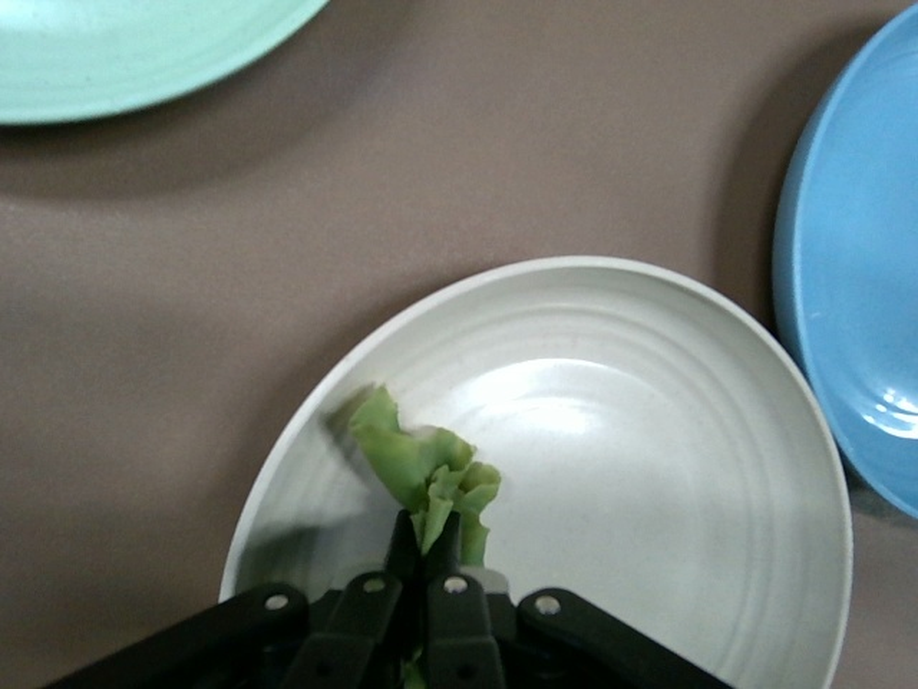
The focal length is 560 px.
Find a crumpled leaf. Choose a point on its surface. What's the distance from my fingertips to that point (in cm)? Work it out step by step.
Where the fingertips would meet: at (428, 560), depth ≈ 16.4 cm
Crumpled leaf: at (423, 467), depth ≈ 14.1 cm
Ahead = object depth − fingertip depth = 14.1 − 16.4 = -2.3 cm
Right of the fingertips ≈ 0.0 cm
Down from the fingertips ≈ -3.3 cm
Distance = √(ahead² + right² + down²) = √((-2.3)² + 0.0² + (-3.3)²) = 4.0 cm
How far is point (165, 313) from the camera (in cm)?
14.2
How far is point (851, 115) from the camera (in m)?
0.19
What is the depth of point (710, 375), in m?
0.17
